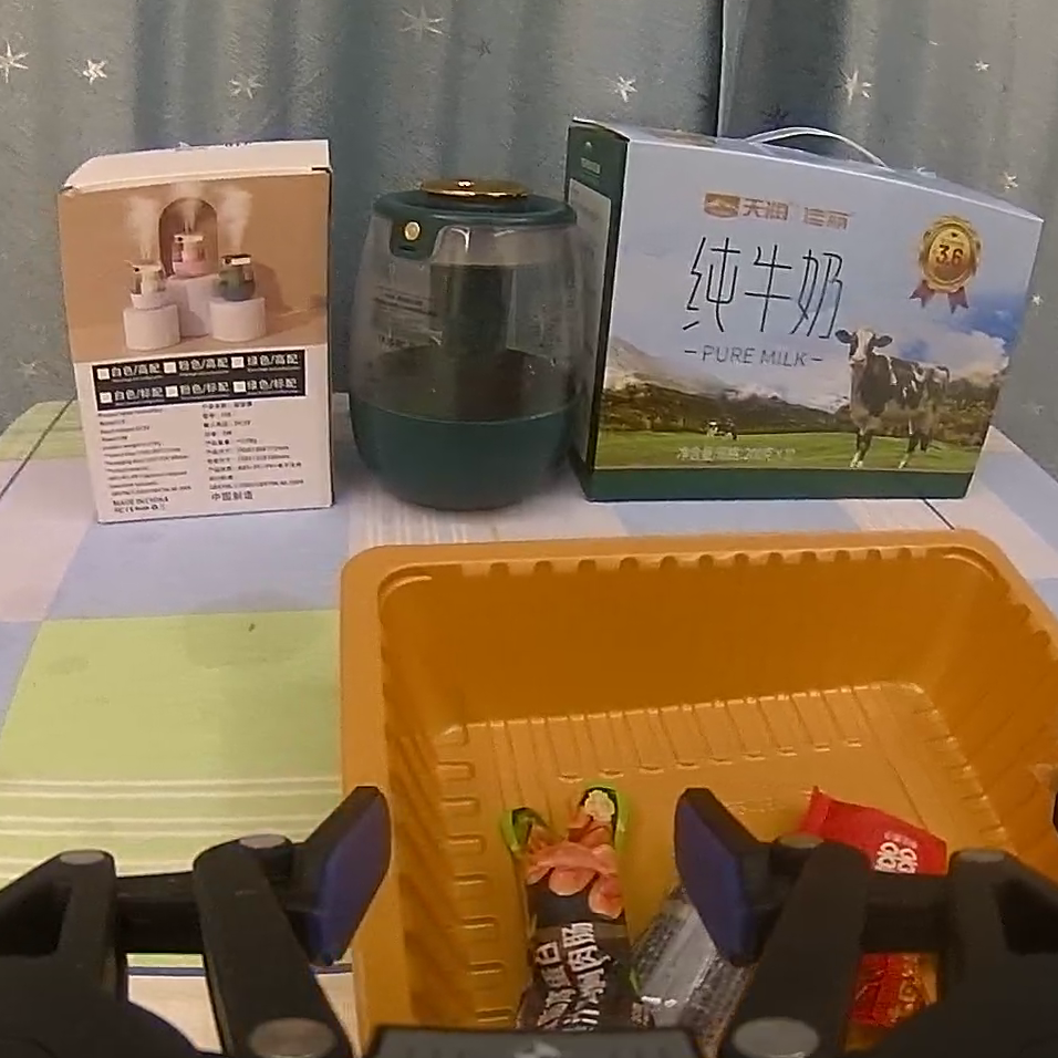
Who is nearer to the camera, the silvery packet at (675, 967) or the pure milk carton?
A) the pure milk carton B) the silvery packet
B) the silvery packet
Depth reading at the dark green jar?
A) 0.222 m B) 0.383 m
B) 0.383 m
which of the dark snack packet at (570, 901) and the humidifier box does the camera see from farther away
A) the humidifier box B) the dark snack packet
A) the humidifier box
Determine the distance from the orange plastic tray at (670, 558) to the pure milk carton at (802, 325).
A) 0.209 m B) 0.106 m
A) 0.209 m
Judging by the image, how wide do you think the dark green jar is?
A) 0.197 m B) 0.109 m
B) 0.109 m
